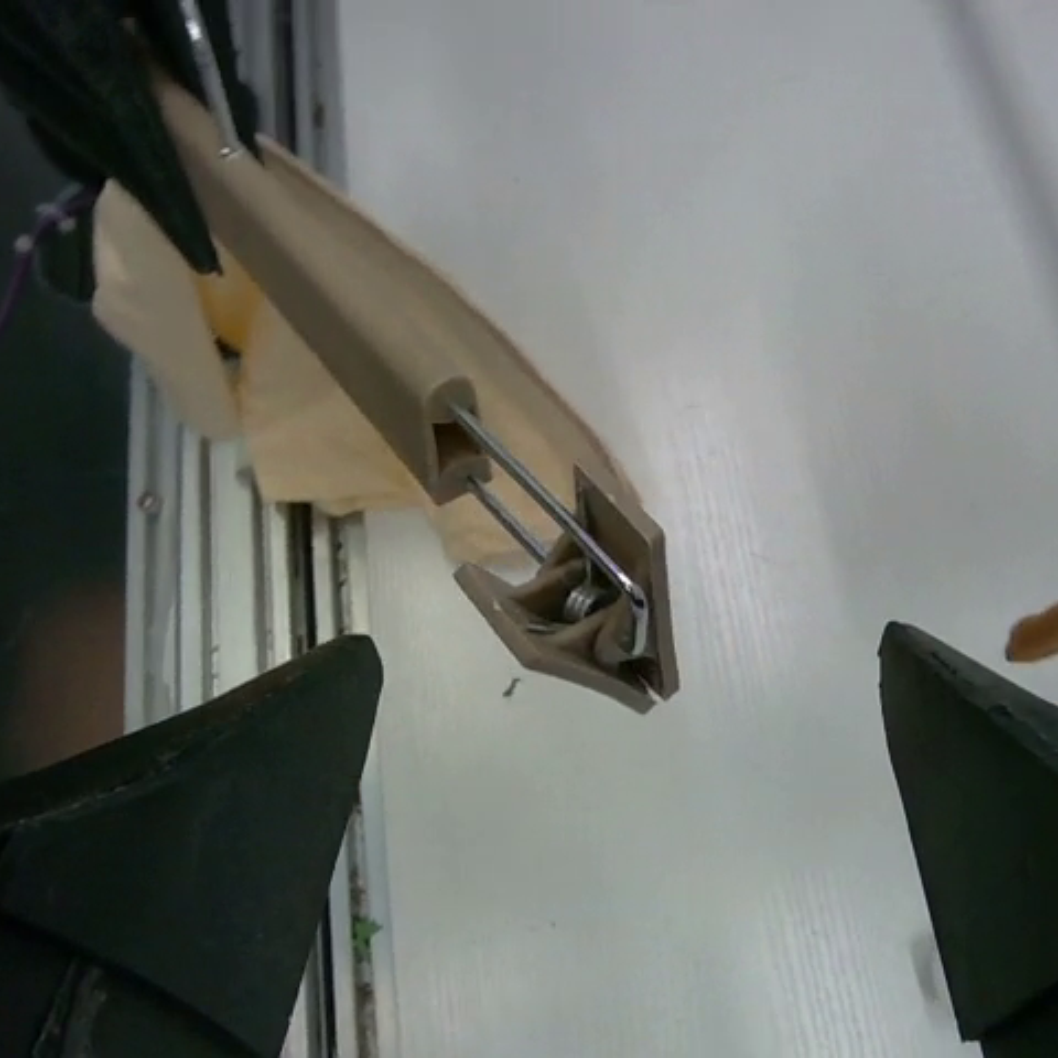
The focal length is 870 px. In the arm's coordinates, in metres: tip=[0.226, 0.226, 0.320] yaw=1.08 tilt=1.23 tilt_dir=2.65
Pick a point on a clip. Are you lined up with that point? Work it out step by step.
Clip: at (598, 598)
Spot straight below the gripper: (626, 647)
Gap right in the picture ≈ -0.004 m
Gap up in the picture ≈ 0.005 m
Picture right, in the arm's axes = (cos(yaw), sin(yaw)) = (cos(1.08), sin(1.08)) = (0.471, 0.882)
Picture up, in the arm's axes = (-sin(yaw), cos(yaw)) = (-0.882, 0.471)
Move = gap right × picture right + gap up × picture up = -0.004 × (0.471, 0.882) + 0.005 × (-0.882, 0.471) = (-0.006, -0.001) m
Goal = tip + move = (0.226, 0.226) + (-0.006, -0.001) = (0.220, 0.225) m
Distance to move = √((-0.006)² + (-0.001)²) = 0.006 m
Lined up (within 0.02 m)? 0.006 < 0.02, so yes
